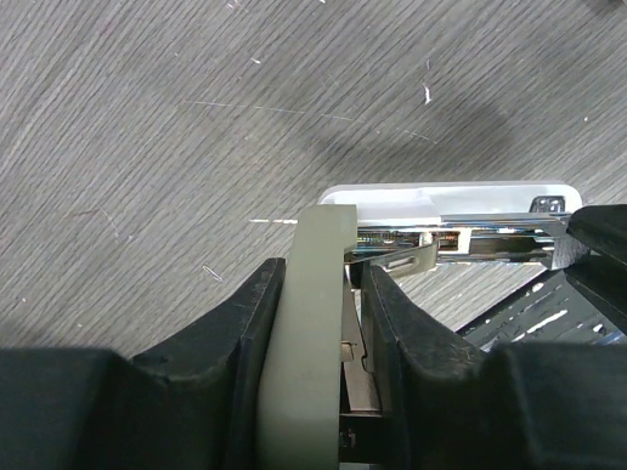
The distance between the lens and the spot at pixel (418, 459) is 0.06 metres.
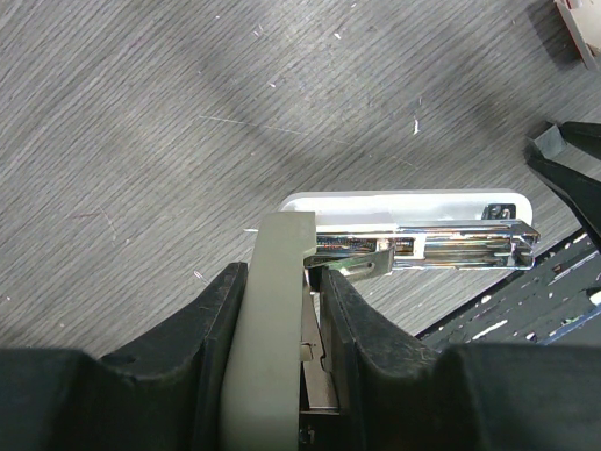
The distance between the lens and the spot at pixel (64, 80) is 0.19 metres.
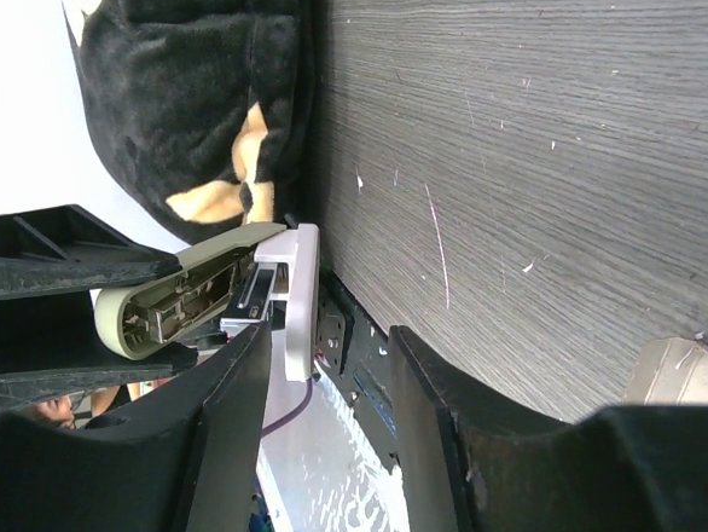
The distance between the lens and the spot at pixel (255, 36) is 0.39 metres.
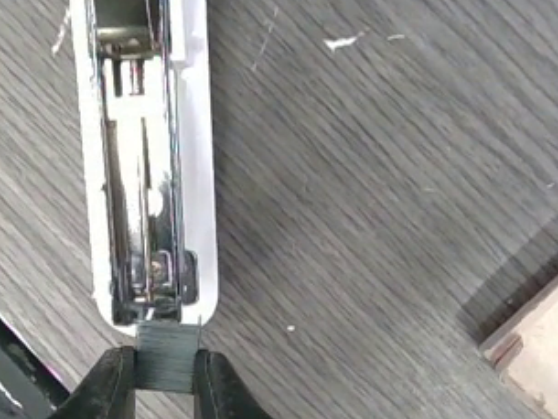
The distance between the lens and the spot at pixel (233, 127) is 0.18 metres.
